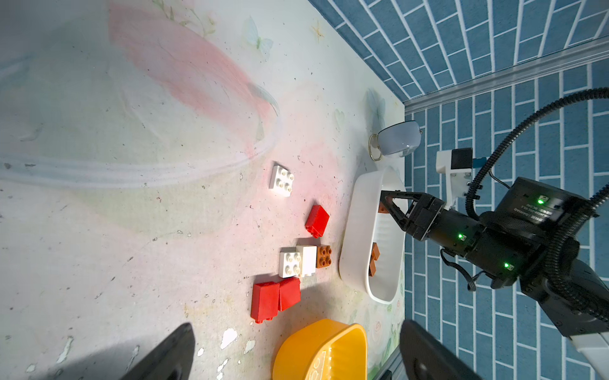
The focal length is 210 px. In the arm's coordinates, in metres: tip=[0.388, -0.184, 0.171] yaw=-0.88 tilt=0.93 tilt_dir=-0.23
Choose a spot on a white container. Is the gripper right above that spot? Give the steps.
White container: at (371, 227)
Spot straight below the gripper: (169, 269)
Gap right in the picture ≈ 0.297 m
Gap up in the picture ≈ 0.028 m
Picture right, in the arm's axes = (cos(yaw), sin(yaw)) = (cos(-0.88), sin(-0.88)) = (0.637, -0.771)
Picture up, in the arm's axes = (-sin(yaw), cos(yaw)) = (0.771, 0.637)
Move = gap right * picture right + gap up * picture up = 0.297 * (0.637, -0.771) + 0.028 * (0.771, 0.637) = (0.211, -0.211) m
Target = tip + move = (0.388, -0.184) + (0.211, -0.211) = (0.599, -0.395) m
Distance to move = sqrt(0.211^2 + (-0.211)^2) = 0.298 m
Lined up (within 0.02 m)? 0.298 >= 0.02, so no
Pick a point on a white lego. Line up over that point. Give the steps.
White lego: at (282, 178)
Spot straight below the gripper: (169, 269)
Gap right in the picture ≈ 0.134 m
Gap up in the picture ≈ 0.095 m
Picture right, in the arm's axes = (cos(yaw), sin(yaw)) = (cos(-0.88), sin(-0.88)) = (0.637, -0.771)
Picture up, in the arm's axes = (-sin(yaw), cos(yaw)) = (0.771, 0.637)
Move = gap right * picture right + gap up * picture up = 0.134 * (0.637, -0.771) + 0.095 * (0.771, 0.637) = (0.159, -0.043) m
Target = tip + move = (0.388, -0.184) + (0.159, -0.043) = (0.547, -0.227) m
Distance to move = sqrt(0.159^2 + (-0.043)^2) = 0.165 m
Lined up already (within 0.02 m)? 0.165 >= 0.02, so no
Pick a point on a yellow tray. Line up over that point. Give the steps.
Yellow tray: at (307, 355)
Spot straight below the gripper: (169, 269)
Gap right in the picture ≈ 0.138 m
Gap up in the picture ≈ -0.113 m
Picture right, in the arm's axes = (cos(yaw), sin(yaw)) = (cos(-0.88), sin(-0.88)) = (0.637, -0.771)
Picture up, in the arm's axes = (-sin(yaw), cos(yaw)) = (0.771, 0.637)
Move = gap right * picture right + gap up * picture up = 0.138 * (0.637, -0.771) + (-0.113) * (0.771, 0.637) = (0.001, -0.178) m
Target = tip + move = (0.388, -0.184) + (0.001, -0.178) = (0.389, -0.362) m
Distance to move = sqrt(0.001^2 + (-0.178)^2) = 0.178 m
Lined up already (within 0.02 m)? 0.178 >= 0.02, so no
